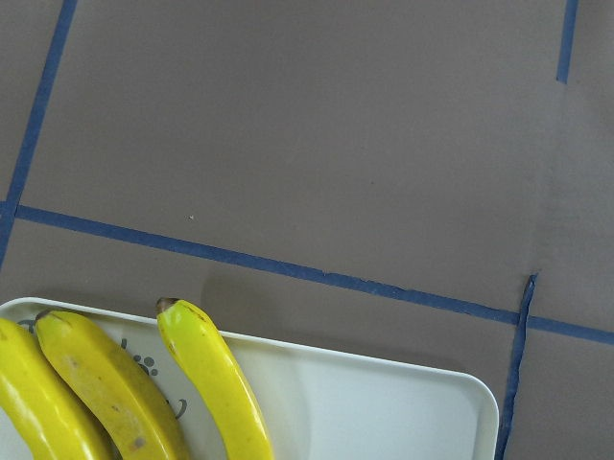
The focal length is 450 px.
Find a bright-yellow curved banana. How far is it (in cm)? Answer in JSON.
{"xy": [193, 339], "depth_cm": 28.9}
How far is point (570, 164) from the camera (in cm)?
37.6
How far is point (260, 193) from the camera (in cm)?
34.6
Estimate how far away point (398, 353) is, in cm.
34.7
